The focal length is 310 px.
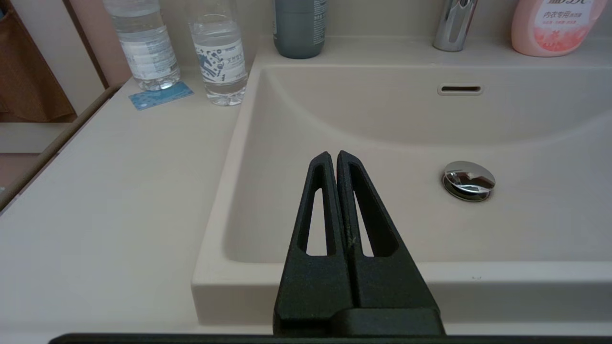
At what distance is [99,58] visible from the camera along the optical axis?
54.9cm

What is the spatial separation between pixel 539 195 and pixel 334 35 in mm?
388

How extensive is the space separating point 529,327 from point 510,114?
354 millimetres

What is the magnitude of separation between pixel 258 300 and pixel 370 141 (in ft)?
1.128

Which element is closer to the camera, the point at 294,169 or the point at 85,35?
the point at 294,169

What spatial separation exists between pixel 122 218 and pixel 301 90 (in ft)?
0.934

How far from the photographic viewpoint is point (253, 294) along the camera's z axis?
19.2 cm

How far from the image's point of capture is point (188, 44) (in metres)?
0.521

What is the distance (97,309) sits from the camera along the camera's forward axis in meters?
0.238

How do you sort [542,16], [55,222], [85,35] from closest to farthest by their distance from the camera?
[55,222] → [542,16] → [85,35]

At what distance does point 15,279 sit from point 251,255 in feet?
0.661

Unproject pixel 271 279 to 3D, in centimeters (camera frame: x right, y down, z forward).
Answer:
(-2.2, 6.4, 18.9)

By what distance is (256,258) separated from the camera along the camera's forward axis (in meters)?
0.267

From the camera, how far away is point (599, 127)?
45.5 cm

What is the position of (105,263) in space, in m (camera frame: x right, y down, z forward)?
(-0.176, 0.078, 0.266)

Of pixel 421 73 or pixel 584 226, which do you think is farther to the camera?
pixel 421 73

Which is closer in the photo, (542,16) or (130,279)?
(130,279)

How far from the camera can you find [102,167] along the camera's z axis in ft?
1.164

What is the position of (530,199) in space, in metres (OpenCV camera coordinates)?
(0.296, 0.032, 0.398)

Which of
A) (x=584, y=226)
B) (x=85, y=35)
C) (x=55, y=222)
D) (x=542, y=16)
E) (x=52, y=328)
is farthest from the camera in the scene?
(x=85, y=35)

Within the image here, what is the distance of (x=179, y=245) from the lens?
11.01 inches

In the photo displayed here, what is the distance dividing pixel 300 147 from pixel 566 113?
40.7 cm

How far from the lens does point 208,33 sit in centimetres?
38.7
